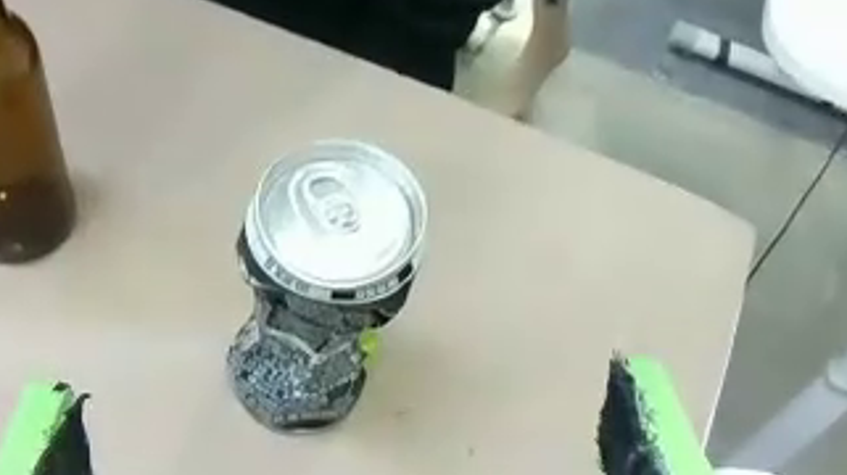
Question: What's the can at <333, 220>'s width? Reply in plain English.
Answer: Around 0.055 m across.

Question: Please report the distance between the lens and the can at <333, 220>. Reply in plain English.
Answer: 0.297 m from the camera.

